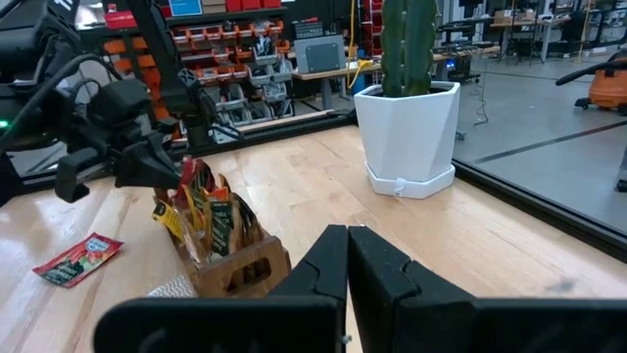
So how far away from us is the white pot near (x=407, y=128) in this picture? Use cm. 40.4 centimetres.
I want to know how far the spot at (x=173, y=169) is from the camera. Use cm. 40.0 centimetres.
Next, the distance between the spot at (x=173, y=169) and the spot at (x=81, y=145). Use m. 0.104 metres.
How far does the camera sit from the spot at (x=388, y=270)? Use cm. 7.0 centimetres.
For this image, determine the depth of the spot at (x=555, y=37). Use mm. 4407 millimetres.
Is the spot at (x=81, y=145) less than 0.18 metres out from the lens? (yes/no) No.
